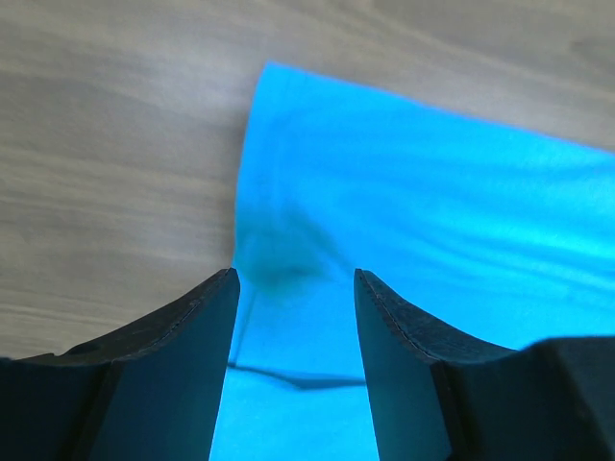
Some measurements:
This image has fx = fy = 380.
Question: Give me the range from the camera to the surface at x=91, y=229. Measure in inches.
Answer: Along the camera's viewing axis, the surface at x=91, y=229 is 7.1 inches out.

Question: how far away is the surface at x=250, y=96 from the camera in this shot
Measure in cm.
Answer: The camera sees the surface at x=250, y=96 at a depth of 16.8 centimetres.

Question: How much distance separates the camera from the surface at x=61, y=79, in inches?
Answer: The surface at x=61, y=79 appears at a camera distance of 6.3 inches.

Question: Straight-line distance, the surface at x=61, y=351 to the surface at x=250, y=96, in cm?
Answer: Taking depth into account, the surface at x=61, y=351 and the surface at x=250, y=96 are 16.4 centimetres apart.

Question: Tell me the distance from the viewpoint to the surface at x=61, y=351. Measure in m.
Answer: The distance from the camera to the surface at x=61, y=351 is 0.196 metres.

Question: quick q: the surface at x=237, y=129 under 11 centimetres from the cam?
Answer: no

